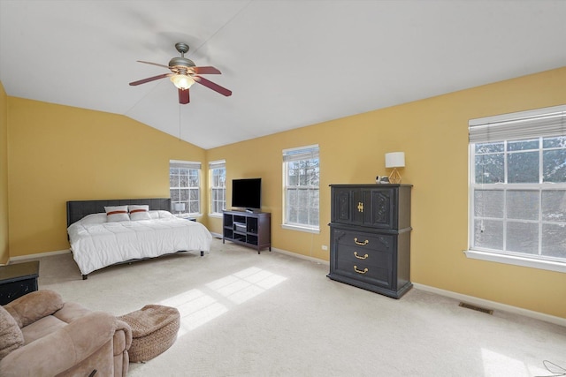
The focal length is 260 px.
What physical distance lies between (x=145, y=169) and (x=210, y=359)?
558cm

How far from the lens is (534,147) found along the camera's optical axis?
283 centimetres

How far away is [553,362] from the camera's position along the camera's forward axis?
2.09 meters

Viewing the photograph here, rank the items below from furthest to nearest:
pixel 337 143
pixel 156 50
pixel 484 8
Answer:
pixel 337 143, pixel 156 50, pixel 484 8

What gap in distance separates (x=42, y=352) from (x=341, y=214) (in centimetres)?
328

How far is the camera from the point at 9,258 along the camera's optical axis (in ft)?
16.2

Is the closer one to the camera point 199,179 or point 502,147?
point 502,147

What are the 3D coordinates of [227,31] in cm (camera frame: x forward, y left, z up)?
(292, 62, 177)

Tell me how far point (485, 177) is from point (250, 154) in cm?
446

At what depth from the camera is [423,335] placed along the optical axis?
8.06 ft

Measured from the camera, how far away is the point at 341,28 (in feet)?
8.57

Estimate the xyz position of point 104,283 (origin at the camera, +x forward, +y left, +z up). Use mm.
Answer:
(3771, 2585, -1385)

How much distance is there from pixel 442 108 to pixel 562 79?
104 centimetres

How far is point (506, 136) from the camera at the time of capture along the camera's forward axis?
9.52 feet

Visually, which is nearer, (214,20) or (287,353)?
(287,353)

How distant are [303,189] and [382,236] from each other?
2.06 metres

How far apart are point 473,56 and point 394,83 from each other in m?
0.83

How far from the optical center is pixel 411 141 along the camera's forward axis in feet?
11.8

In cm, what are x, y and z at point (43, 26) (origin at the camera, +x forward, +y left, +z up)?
(303, 279, 190)

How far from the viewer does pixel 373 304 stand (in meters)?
3.12

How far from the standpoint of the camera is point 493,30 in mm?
2336

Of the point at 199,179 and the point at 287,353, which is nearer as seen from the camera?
the point at 287,353

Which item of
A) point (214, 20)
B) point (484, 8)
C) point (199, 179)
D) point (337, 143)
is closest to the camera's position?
point (484, 8)
